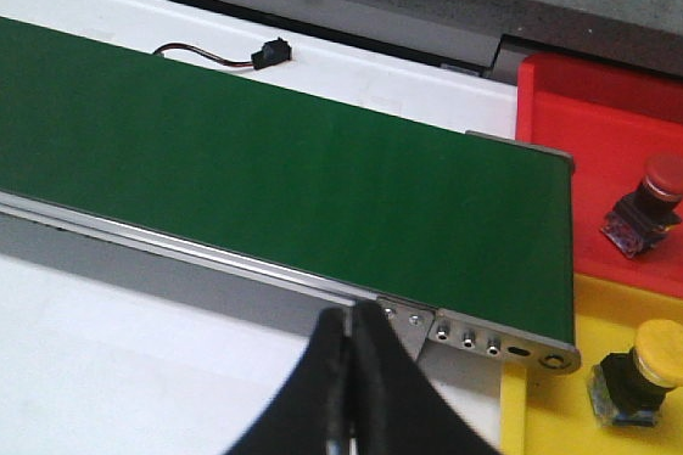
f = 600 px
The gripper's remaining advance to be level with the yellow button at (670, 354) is 17.1 centimetres.
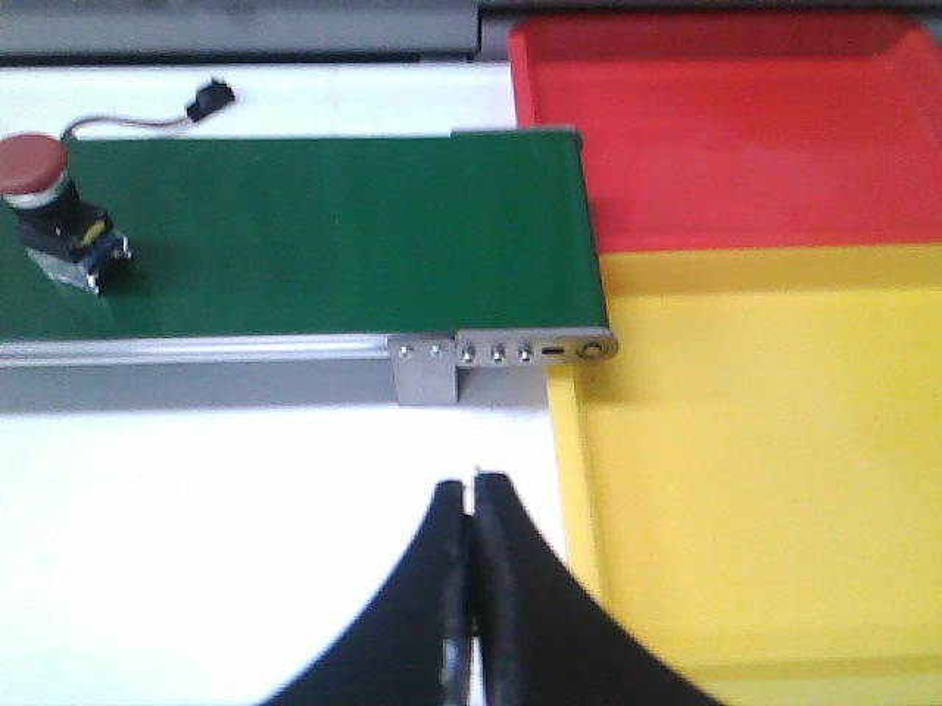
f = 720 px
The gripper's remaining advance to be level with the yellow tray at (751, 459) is 24.0 centimetres.
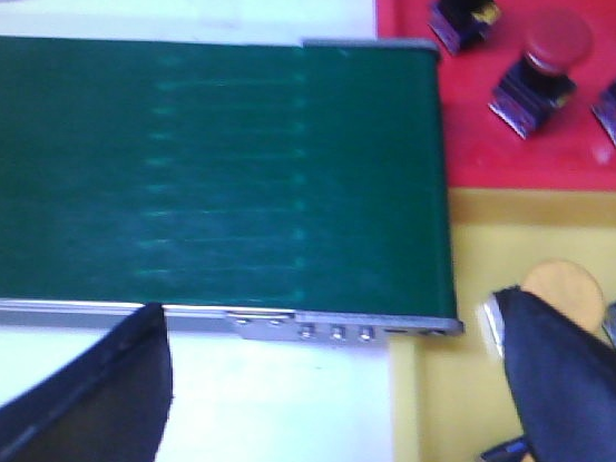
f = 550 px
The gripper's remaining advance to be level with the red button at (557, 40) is 22.1 centimetres.
